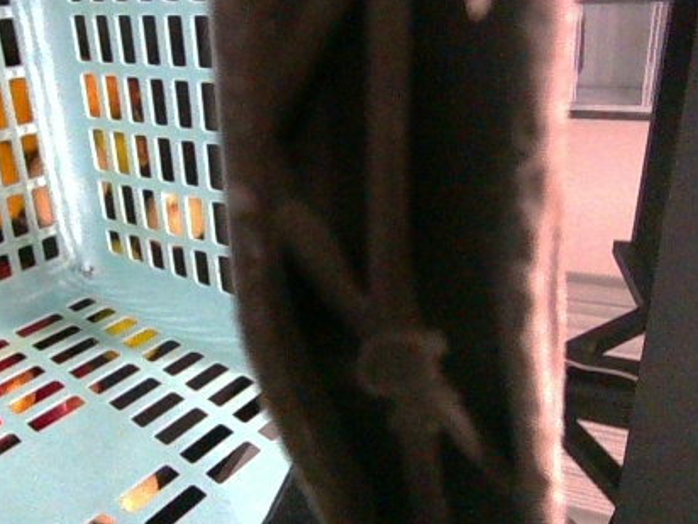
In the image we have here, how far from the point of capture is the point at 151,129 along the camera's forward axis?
0.30m

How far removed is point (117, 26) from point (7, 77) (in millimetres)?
61

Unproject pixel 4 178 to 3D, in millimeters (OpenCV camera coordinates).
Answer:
(-167, -40, 316)

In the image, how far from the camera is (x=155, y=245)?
1.056 feet

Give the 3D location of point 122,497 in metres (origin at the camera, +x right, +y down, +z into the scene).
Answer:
(-0.082, 0.085, 0.243)

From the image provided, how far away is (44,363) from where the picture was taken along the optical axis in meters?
0.30

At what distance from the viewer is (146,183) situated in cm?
30.9

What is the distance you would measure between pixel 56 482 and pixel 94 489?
15 millimetres

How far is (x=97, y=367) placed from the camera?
306mm

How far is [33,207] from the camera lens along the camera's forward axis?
1.065 feet

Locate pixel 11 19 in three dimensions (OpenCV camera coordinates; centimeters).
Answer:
(-15.4, -11.0, 29.3)

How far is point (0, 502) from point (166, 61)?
0.18 meters

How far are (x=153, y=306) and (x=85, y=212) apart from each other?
0.188 feet

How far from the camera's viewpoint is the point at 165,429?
0.893 feet

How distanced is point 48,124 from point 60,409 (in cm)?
13.4

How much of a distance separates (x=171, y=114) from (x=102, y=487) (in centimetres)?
15.5

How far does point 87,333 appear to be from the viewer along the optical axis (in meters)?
0.33

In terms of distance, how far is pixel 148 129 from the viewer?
0.981ft
